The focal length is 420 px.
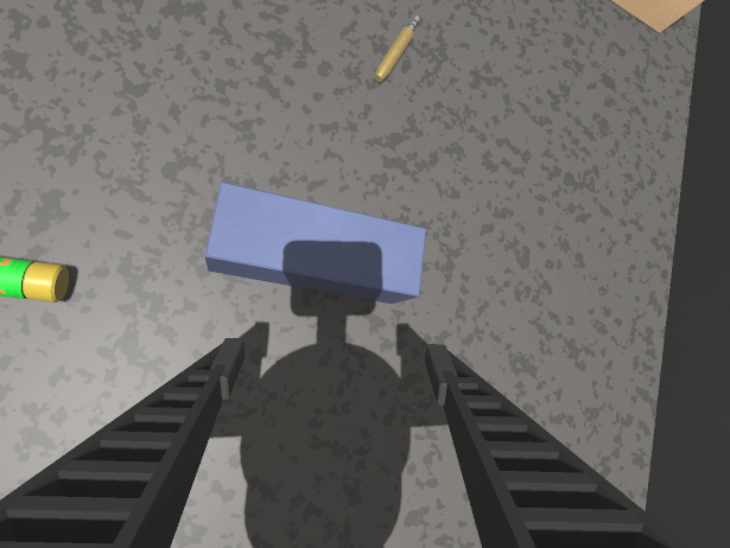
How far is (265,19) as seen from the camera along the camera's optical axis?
239mm

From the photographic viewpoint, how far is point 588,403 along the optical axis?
0.861ft

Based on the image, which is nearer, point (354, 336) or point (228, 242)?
point (228, 242)

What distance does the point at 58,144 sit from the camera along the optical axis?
0.196 meters

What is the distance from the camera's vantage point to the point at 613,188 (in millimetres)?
298

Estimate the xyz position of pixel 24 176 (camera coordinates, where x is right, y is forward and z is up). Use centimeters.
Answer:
(-15.8, 18.9, 4.5)

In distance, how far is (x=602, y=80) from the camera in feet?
1.025

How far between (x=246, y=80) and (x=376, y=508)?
236 mm

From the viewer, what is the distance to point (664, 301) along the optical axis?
0.966 feet

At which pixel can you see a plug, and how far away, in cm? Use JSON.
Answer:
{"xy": [395, 51], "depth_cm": 25.3}

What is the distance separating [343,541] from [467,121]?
247 mm

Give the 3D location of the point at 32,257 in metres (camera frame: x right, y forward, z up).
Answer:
(-0.150, 0.185, 0.007)

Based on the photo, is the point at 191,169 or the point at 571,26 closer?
the point at 191,169

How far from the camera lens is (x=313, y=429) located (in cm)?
21.0

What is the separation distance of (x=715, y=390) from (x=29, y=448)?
643mm

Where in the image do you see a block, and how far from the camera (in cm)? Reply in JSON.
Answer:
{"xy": [313, 246], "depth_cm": 18.8}

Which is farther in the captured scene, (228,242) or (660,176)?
(660,176)

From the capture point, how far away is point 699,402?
0.519 m

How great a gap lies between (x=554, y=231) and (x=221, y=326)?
211mm
